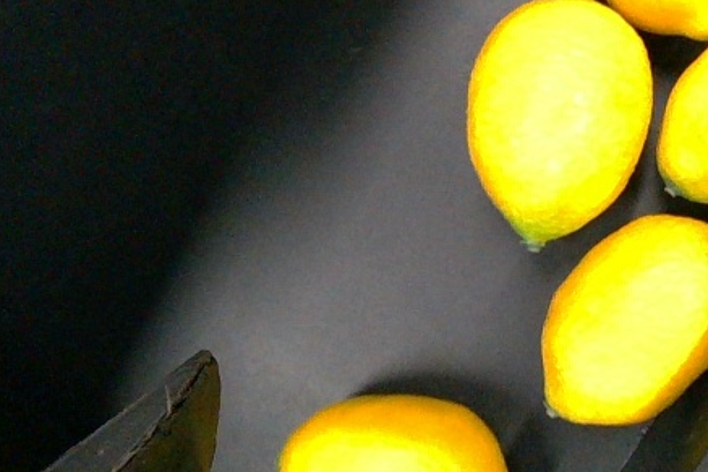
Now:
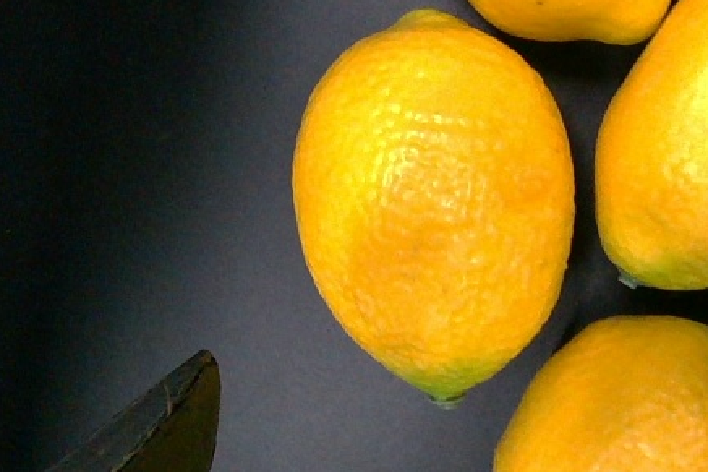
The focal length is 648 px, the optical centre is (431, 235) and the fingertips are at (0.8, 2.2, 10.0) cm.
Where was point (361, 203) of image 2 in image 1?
[522, 84]
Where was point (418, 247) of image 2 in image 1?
[556, 116]
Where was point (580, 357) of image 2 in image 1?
[630, 229]
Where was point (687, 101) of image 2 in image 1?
out of view
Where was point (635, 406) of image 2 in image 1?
[660, 255]
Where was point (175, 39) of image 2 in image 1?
out of view
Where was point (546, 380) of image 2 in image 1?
[601, 246]
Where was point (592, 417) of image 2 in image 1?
[627, 262]
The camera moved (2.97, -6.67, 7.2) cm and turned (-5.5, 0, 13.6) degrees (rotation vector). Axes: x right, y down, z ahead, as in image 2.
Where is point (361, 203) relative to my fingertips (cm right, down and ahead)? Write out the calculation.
Same point in image 1: (522, 84)
Lens distortion: small
With the camera's turn undone = (522, 84) rotated by (5.5, 0, -13.6) degrees = (478, -1)
Disparity in y = -1 - 203 = -204 px
Pixels from centre = -1 - 235 = -236 px
Depth = (focal length * move down - pixels from centre * move ahead) / disparity = (648 * (-6.67) - (-236) * 7.2) / (-204) = (-4322.16 - (-1699.2)) / (-204) = -2622.96 / (-204) = 12.9 cm
Right of the camera = (x - centre x) * depth / focal length = (361 - 431) * 12.9 / 648 = -1.4 cm
Down from the camera = (y - centre y) * depth / focal length = (203 - 235) * 12.9 / 648 = -0.6 cm
Offset = (right, down, depth) - fingertips = (-1.4, -0.6, 12.9) - (0.8, 2.2, 10.0) = (-2.2, -2.8, 2.9) cm
Between the fingers? no
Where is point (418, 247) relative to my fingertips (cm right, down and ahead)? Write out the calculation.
Same point in image 1: (556, 116)
Lens distortion: small
With the camera's turn undone = (556, 116) rotated by (5.5, 0, -13.6) degrees = (519, 24)
Disparity in y = 24 - 247 = -223 px
Pixels from centre = 24 - 235 = -211 px
Depth = (focal length * move down - pixels from centre * move ahead) / disparity = (648 * (-6.67) - (-211) * 7.2) / (-223) = (-4322.16 - (-1519.2)) / (-223) = -2802.96 / (-223) = 12.6 cm
Right of the camera = (x - centre x) * depth / focal length = (418 - 431) * 12.6 / 648 = -0.3 cm
Down from the camera = (y - centre y) * depth / focal length = (247 - 235) * 12.6 / 648 = 0.2 cm
Offset = (right, down, depth) - fingertips = (-0.3, 0.2, 12.6) - (0.8, 2.2, 10.0) = (-1.1, -2.0, 2.6) cm
Between the fingers? no
